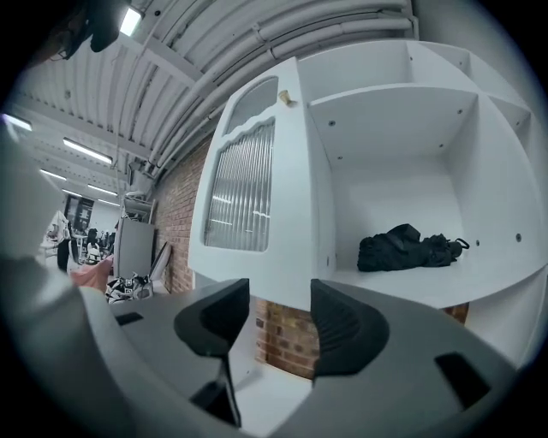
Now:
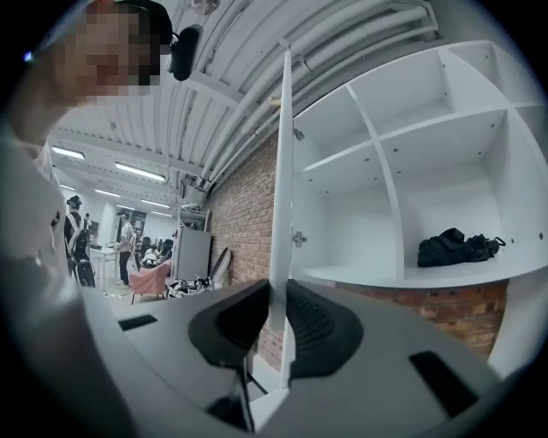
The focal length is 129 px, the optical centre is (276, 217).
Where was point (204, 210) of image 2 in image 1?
[150, 199]
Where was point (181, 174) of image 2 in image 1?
[130, 158]
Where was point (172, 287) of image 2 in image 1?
[110, 286]
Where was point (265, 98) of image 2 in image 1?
[223, 80]
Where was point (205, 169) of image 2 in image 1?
[154, 153]
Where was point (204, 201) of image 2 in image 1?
[152, 189]
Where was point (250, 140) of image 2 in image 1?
[203, 124]
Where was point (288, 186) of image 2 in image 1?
moved
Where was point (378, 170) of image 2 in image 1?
[314, 152]
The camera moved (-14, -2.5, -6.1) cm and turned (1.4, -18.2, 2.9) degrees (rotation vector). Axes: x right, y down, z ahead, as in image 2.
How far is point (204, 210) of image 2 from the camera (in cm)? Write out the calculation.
Match in image 1: (150, 199)
Lens distortion: too large to triangulate
Depth ~ 346.9 cm
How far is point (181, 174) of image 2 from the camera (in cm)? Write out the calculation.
Match in image 1: (130, 158)
Lens distortion: too large to triangulate
Depth ~ 281.9 cm
